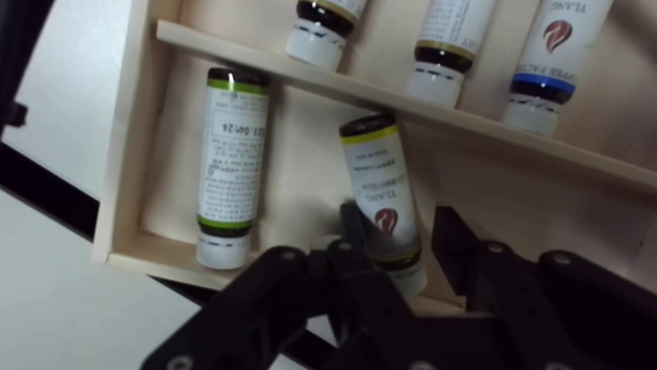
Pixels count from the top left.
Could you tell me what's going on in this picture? A black gripper is reaching into a divided wooden tray that holds several small, dark bottles with white caps and labels with coloured bands.
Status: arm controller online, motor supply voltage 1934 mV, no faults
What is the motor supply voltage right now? The motor supply voltage is 1934 mV.
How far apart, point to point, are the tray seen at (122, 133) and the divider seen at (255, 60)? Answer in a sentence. The divider seen at (255, 60) lies at a distance from the tray seen at (122, 133) of about 5.3 centimeters.
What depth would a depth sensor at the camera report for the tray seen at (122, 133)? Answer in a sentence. The tray seen at (122, 133) appears at a camera distance of 13.5 centimeters.
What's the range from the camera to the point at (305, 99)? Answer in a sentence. The point at (305, 99) appears at a camera distance of 16.5 centimeters.
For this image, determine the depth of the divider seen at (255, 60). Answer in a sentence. Looking through the camera, the divider seen at (255, 60) is about 13.8 centimeters away.
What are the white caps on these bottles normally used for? They are normally used to close the bottles so the contents don't spill.
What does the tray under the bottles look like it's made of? It looks like it's made of light-coloured wood.
